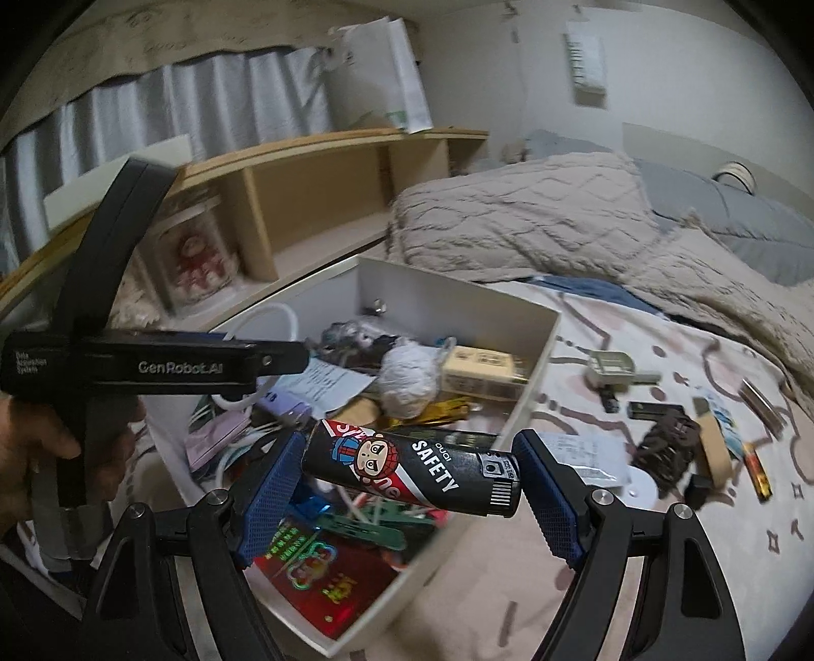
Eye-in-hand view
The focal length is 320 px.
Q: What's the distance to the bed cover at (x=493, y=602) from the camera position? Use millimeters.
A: ~162 mm
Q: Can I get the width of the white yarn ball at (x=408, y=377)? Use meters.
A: ~0.047 m
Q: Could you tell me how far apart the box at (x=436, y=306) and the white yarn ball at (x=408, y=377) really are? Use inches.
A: ~5.7 in
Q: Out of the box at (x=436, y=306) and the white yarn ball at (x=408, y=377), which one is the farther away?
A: the box
